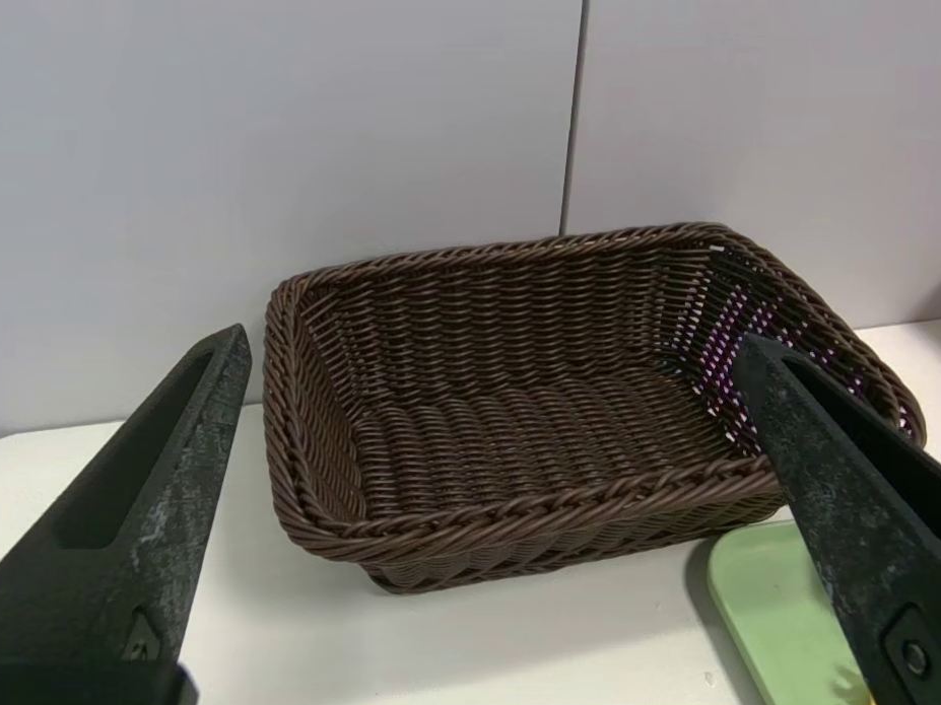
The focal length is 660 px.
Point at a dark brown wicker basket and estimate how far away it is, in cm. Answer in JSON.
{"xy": [563, 407], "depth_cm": 43.0}
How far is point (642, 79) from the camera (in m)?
0.355
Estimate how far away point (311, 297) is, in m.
0.380
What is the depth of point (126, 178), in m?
0.347
